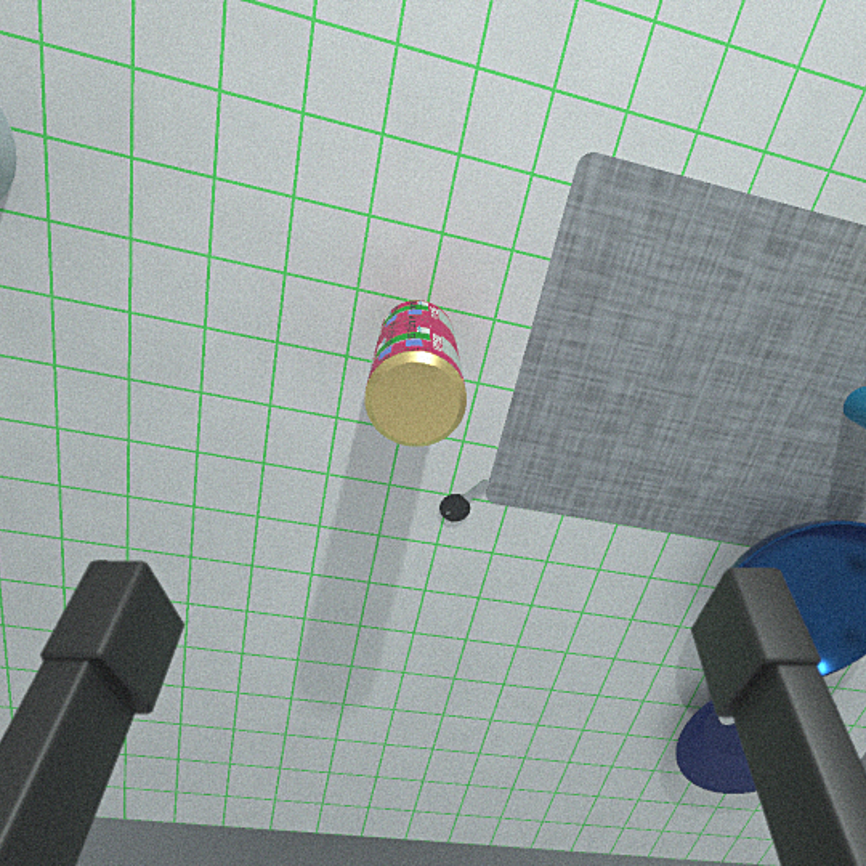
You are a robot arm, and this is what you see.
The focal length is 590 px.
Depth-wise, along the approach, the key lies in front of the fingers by 24.5 centimetres.
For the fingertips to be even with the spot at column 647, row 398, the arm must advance 28.6 centimetres.
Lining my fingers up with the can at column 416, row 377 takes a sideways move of 2.0 centimetres to the left.
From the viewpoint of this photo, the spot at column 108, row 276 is 39.1 centimetres away.
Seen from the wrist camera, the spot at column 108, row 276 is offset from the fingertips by 23.2 centimetres to the left.
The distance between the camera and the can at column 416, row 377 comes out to 29.5 centimetres.
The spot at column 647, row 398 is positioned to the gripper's right.
